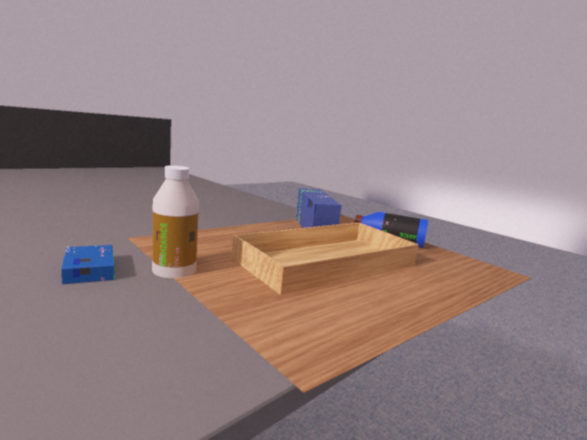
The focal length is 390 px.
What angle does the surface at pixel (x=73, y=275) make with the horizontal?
around 90 deg
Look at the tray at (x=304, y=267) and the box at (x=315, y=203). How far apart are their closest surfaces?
around 0.010 m
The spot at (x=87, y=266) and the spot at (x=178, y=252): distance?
around 0.107 m
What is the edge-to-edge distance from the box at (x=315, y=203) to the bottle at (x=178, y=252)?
around 0.250 m
